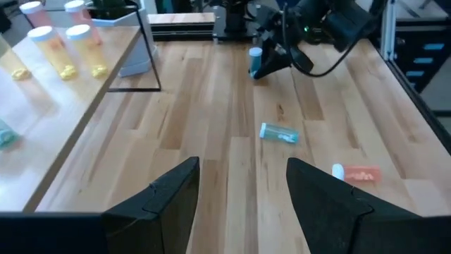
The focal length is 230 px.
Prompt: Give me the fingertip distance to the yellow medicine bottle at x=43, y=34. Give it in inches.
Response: 12.0 in

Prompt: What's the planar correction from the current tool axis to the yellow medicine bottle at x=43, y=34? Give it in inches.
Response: 8.9 in left; 2.7 in up

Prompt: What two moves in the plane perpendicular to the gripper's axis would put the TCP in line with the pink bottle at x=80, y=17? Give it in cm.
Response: 22.4 cm left; 9.5 cm up

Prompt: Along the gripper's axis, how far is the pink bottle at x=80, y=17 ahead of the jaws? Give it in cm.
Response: 26.6 cm

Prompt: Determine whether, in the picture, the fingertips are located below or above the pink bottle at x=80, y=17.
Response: below

